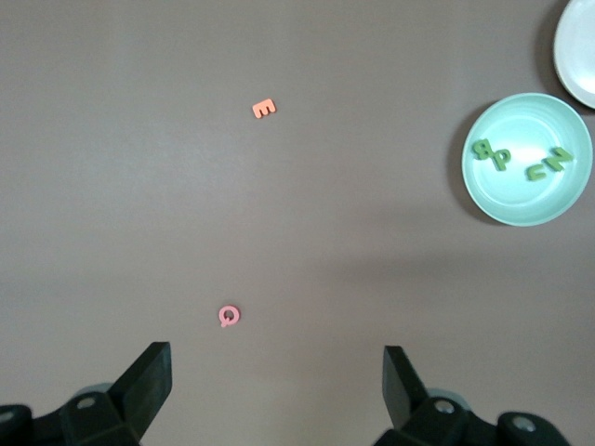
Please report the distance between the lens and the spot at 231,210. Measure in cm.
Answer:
57.2 cm.
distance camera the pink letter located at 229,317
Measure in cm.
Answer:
58.9 cm.
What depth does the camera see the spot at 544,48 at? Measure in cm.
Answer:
54.5 cm.
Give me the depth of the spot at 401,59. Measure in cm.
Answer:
54.6 cm.
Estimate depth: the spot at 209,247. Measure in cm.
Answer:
57.8 cm.
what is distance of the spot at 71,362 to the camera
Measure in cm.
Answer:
59.9 cm.
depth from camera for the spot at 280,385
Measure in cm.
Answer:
60.6 cm.
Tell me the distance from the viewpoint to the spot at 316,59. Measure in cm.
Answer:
54.5 cm.
